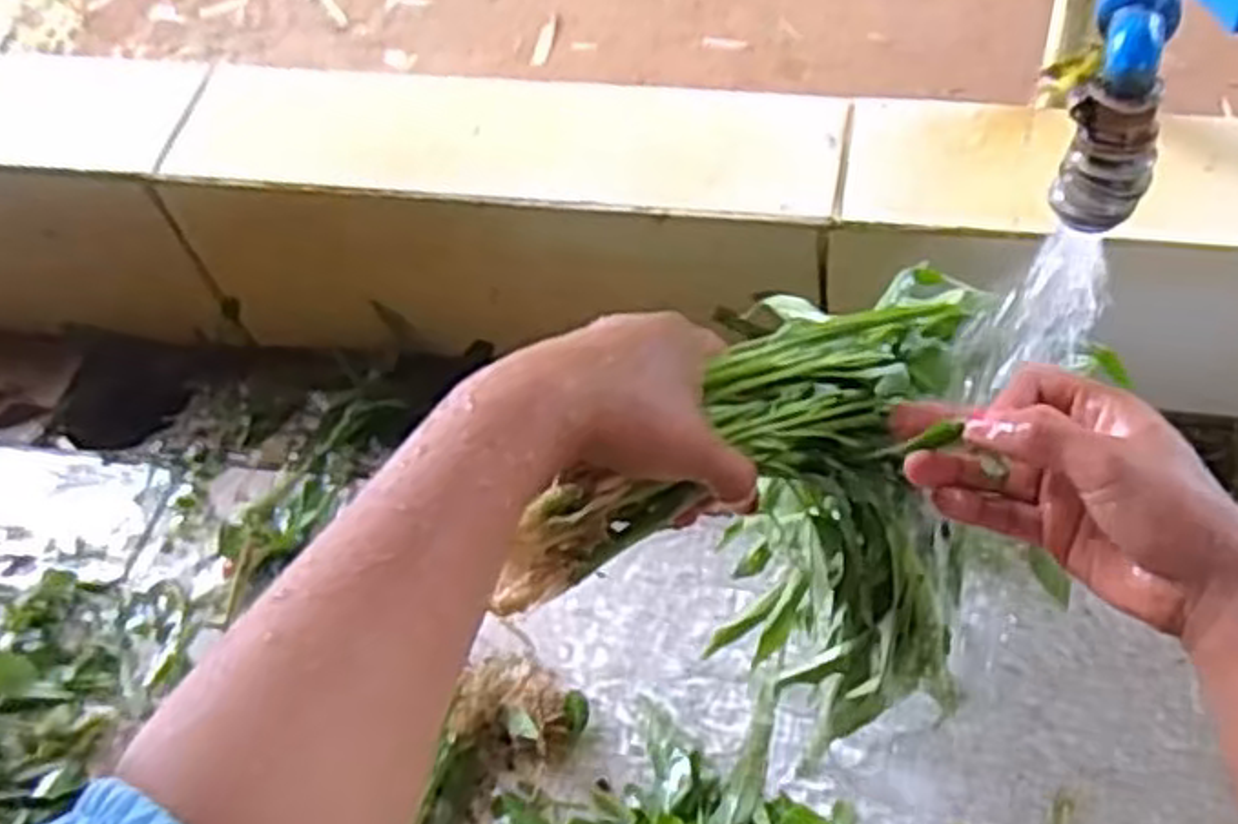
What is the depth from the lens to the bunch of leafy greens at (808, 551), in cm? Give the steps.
Edges: (498, 580), (959, 577)
Real span across the line of sight ≈ 20.7 cm
Apparent span = √((959 − 498)² + (580 − 577)²) = 461 px
Focal length ≈ 1140 px
Distance = focal length × real span ÷ apparent span = 1140 × 20.7 ÷ 461 = 51.2 cm
